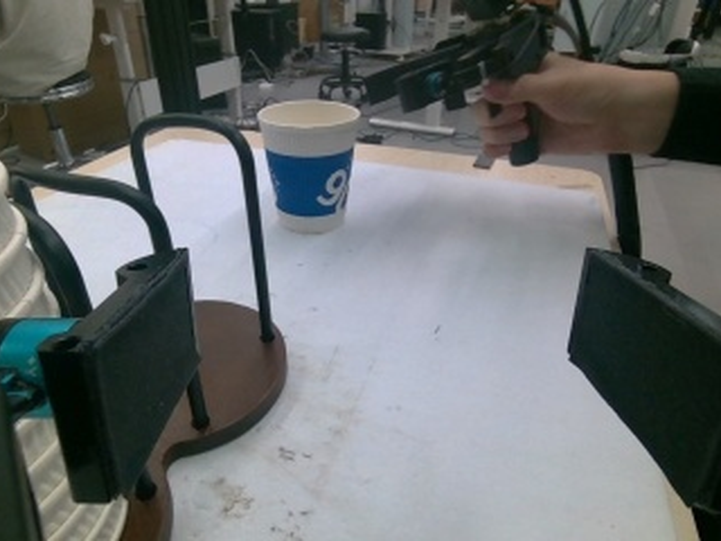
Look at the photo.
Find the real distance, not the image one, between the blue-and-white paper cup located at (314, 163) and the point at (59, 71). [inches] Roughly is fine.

The 3D distance between the blue-and-white paper cup located at (314, 163) and the point at (59, 71) comes to 65 in.

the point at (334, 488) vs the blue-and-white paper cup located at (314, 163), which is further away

Of the point at (334, 488) and the blue-and-white paper cup located at (314, 163), the more remote from the camera is the blue-and-white paper cup located at (314, 163).

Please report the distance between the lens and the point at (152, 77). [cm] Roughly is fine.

The camera sees the point at (152, 77) at a depth of 201 cm.

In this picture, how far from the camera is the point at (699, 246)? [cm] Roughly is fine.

Relative to the camera, the point at (699, 246) sits at a depth of 185 cm.

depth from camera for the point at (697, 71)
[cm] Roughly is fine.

The range from the camera to the point at (697, 71) is 35 cm.

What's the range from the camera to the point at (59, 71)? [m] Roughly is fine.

The distance from the camera to the point at (59, 71) is 1.57 m.

